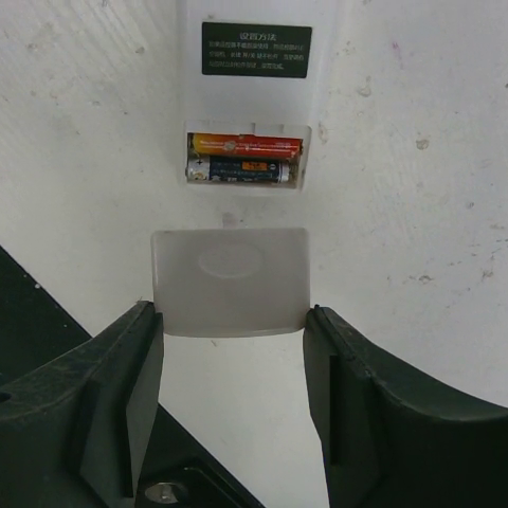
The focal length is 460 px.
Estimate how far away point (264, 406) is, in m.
0.300
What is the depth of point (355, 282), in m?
0.242
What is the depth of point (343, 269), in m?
0.237
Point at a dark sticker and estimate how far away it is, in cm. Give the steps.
Location: (247, 50)
Edges: (202, 48), (308, 52)
Span in the image = √((308 − 202)² + (52 − 48)²) = 106 px
Actual span ≈ 3.6 cm
Depth = focal length × actual span / span in the image = 460 × 3.6 / 106 = 15.6 cm
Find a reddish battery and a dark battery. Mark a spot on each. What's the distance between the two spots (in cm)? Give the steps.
Reddish battery: at (247, 145), depth ≈ 18.0 cm
Dark battery: at (213, 168), depth ≈ 18.7 cm
Difference in the image plane ≈ 1.6 cm
Depth difference = 18.7 − 18.0 = 0.7 cm
Distance = √(difference in the image plane² + depth difference²) = √(1.6² + 0.7²) = 1.7 cm
